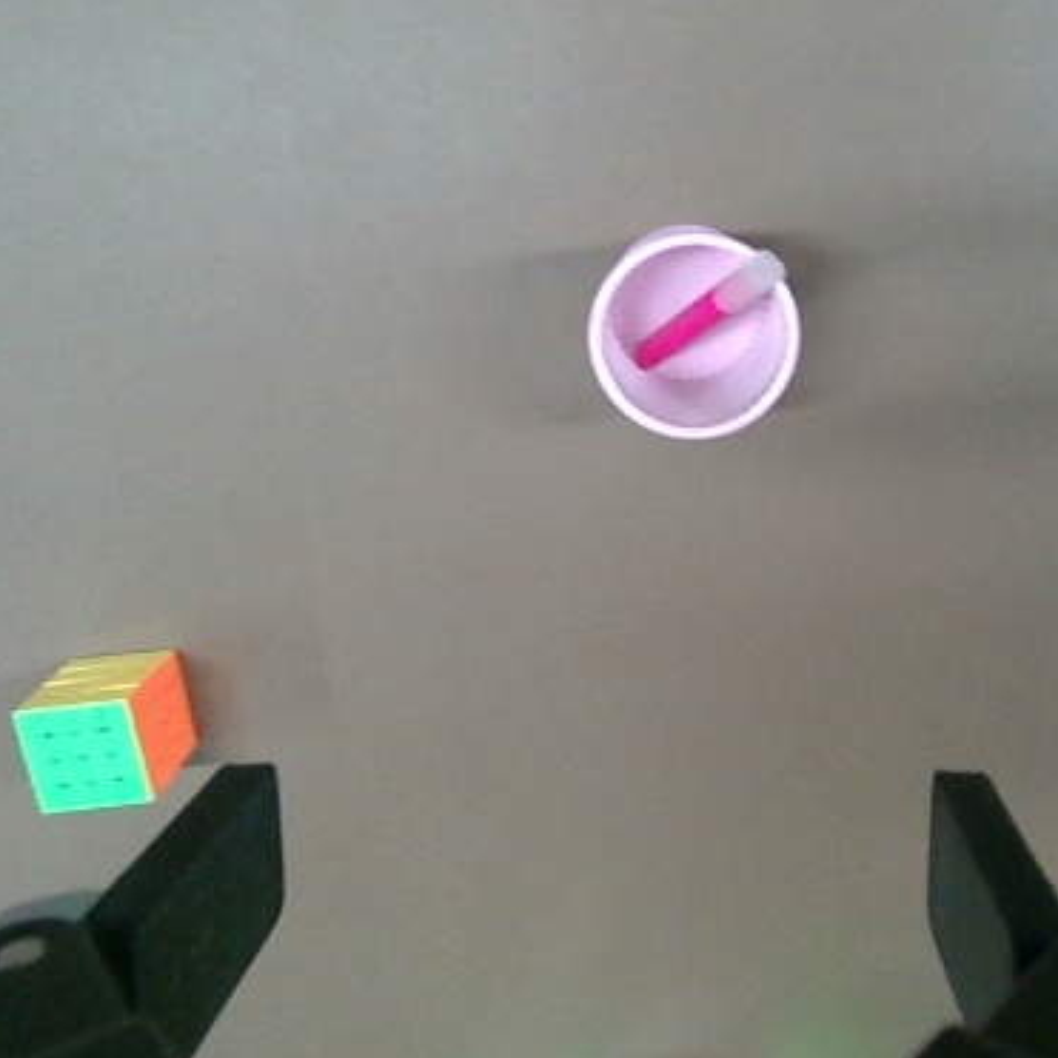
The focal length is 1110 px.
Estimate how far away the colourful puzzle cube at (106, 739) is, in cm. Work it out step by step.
Actual size ≈ 8.2 cm
Endpoints: (96, 658), (115, 808)
Apparent size = √((115 − 96)² + (808 − 658)²) = 151 px
Depth = focal length × actual size / apparent size = 1110 × 8.2 / 151 = 60.3 cm
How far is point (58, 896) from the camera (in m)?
0.62
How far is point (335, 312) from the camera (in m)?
0.57
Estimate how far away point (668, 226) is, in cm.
56.3
